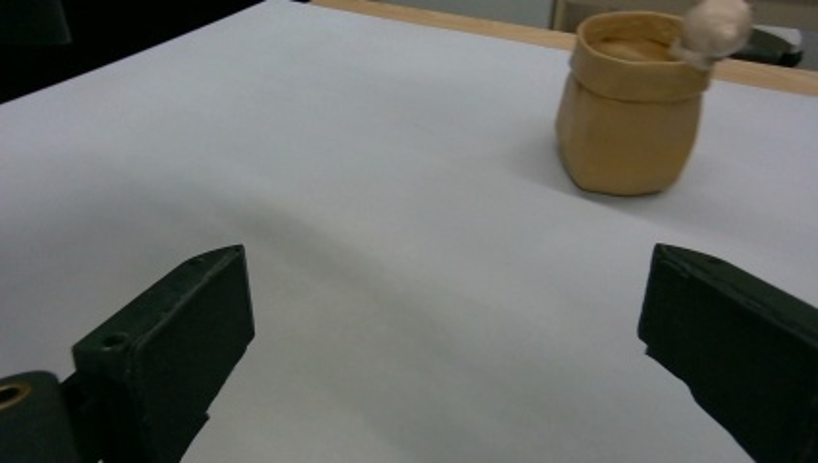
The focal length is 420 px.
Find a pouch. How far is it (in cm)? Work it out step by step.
Pixel: (633, 110)
Edges: (565, 87), (698, 119)
Size in the image = √((698 - 565)² + (119 - 87)²) = 137 px
Physical size ≈ 6.9 cm
Depth = focal length × physical size / size in the image = 420 × 6.9 / 137 = 21.2 cm
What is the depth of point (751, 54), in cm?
162.3
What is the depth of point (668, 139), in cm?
21.5
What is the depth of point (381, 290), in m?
0.210
